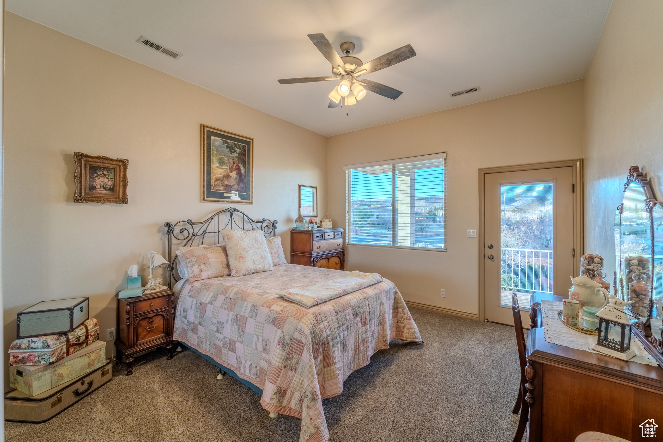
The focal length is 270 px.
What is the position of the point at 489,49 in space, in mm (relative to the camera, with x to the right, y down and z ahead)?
(1477, -1604, 2559)

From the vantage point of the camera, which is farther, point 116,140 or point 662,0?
point 116,140

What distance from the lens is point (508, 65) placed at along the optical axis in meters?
2.84

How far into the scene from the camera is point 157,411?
2016 mm

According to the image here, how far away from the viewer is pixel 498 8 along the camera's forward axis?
2.08m

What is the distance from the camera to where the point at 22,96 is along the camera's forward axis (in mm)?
2211

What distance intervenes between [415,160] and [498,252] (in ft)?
5.80

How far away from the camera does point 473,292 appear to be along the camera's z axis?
379 cm

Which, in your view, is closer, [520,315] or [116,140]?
[520,315]

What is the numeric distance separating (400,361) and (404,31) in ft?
9.90

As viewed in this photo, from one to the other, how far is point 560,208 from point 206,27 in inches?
163

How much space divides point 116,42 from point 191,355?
3096 mm

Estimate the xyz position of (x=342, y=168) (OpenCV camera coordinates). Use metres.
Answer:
(0.20, -0.99, 5.16)

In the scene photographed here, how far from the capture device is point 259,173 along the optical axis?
407 centimetres

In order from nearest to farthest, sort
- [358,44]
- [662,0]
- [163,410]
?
1. [662,0]
2. [163,410]
3. [358,44]

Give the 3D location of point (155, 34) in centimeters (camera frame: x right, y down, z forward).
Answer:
(-154, -164, 241)

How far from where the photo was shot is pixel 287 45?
2.54 metres

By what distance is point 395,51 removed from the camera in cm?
204

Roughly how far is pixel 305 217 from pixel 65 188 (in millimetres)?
3064

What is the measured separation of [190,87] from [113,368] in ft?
10.1

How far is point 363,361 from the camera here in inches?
92.7

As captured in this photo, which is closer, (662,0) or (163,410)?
(662,0)

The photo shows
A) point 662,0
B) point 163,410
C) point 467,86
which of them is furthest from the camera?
point 467,86
